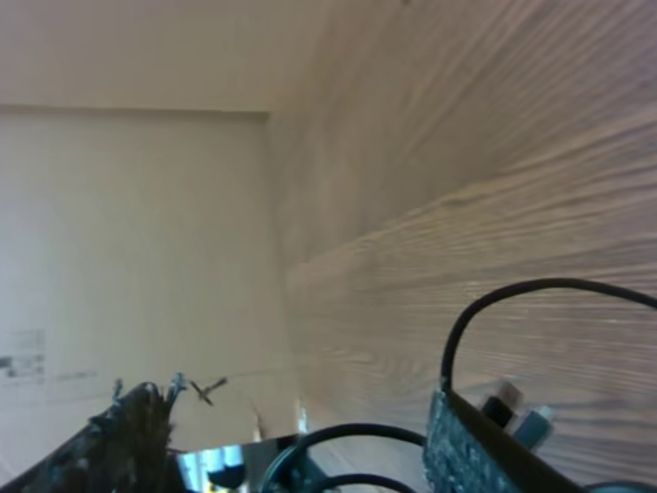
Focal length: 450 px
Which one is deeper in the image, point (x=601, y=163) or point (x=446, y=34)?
point (x=446, y=34)
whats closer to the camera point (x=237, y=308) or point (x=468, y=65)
point (x=468, y=65)
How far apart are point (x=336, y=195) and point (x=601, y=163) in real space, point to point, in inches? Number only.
17.5
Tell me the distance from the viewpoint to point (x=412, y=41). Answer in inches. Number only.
17.5
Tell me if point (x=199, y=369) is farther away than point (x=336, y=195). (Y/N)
Y
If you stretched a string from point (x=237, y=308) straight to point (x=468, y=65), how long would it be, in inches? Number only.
31.3
